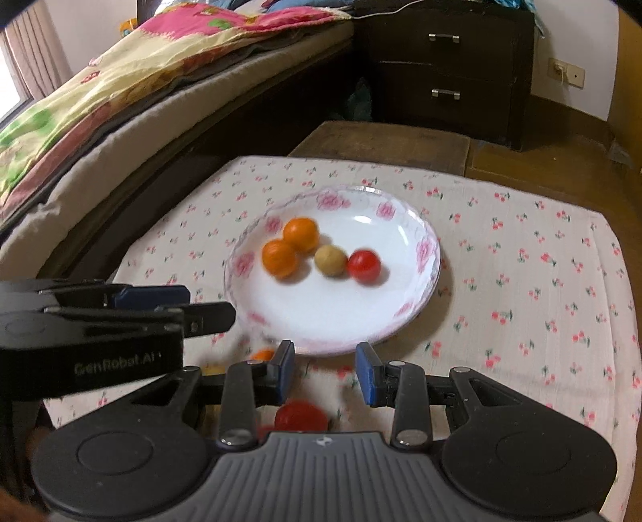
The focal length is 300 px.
Q: The red tomato @ (364,265) wider than 6 cm?
A: Yes
B: No
A: B
Q: Is the tan round fruit @ (331,259) small enough across to fit between gripper fingers set to 6 cm?
A: No
B: Yes
A: B
Q: the spot where the tan round fruit @ (331,259) is: what camera-relative move (left/right, up/down, forward/back) gets the white plate @ (326,316) there?
A: 0 cm to the right / 5 cm up / 1 cm forward
B: 0 cm to the right / 5 cm down / 1 cm forward
A: A
